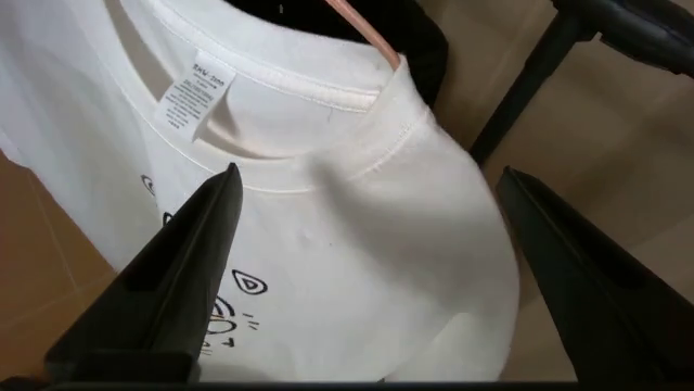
Is the surface at (x=425, y=68) at less than 90 centimeters from the camera? Reply YES or NO. -> YES
Is the surface at (x=693, y=144) at less than 20 centimeters from the camera? Reply YES or NO. -> NO
Is the surface at (x=620, y=209) at less than 130 centimeters from the camera? Reply YES or NO. -> YES
Is the surface at (x=639, y=231) at less than 70 centimeters from the camera? Reply YES or NO. -> YES
Is the surface at (x=601, y=22) at less than 10 centimeters from the camera? Reply YES or NO. -> NO
